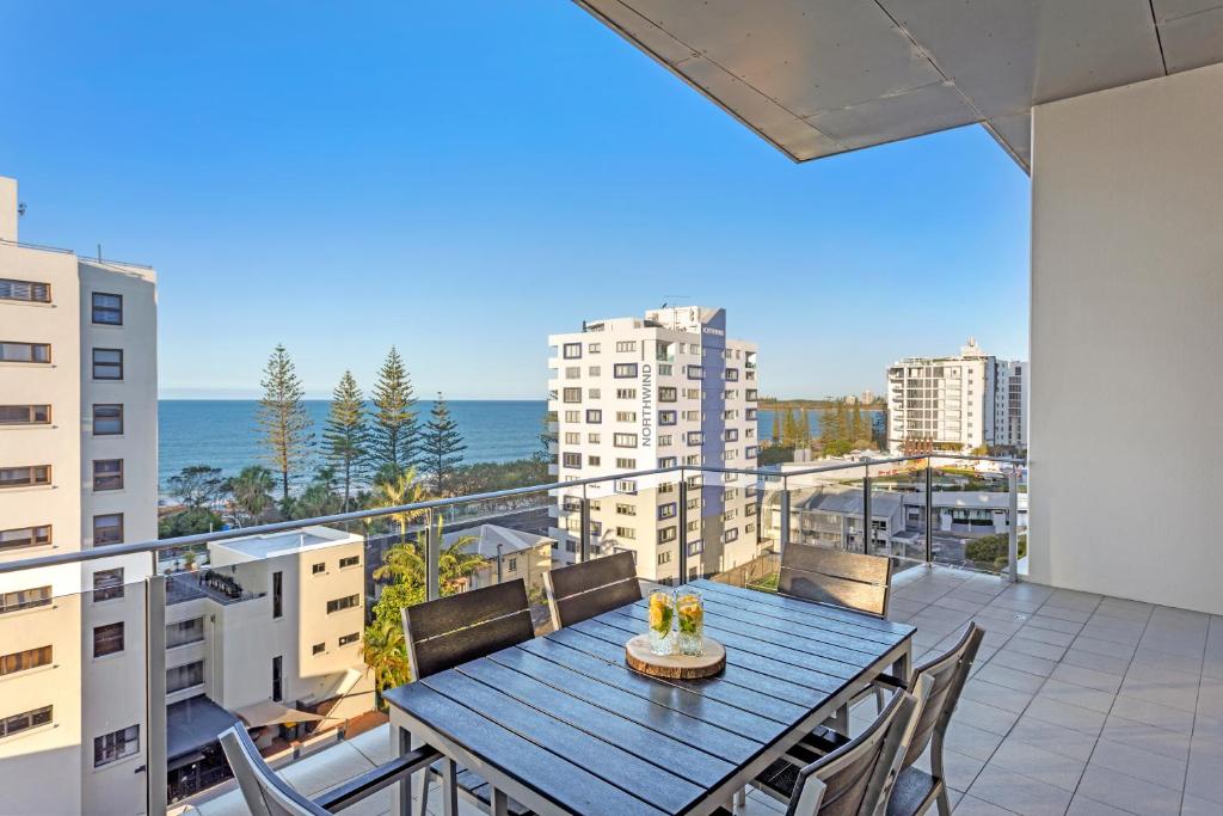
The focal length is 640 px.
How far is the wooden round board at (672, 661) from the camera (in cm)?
165.3
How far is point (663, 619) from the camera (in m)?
1.72
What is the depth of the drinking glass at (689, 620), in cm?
170.9
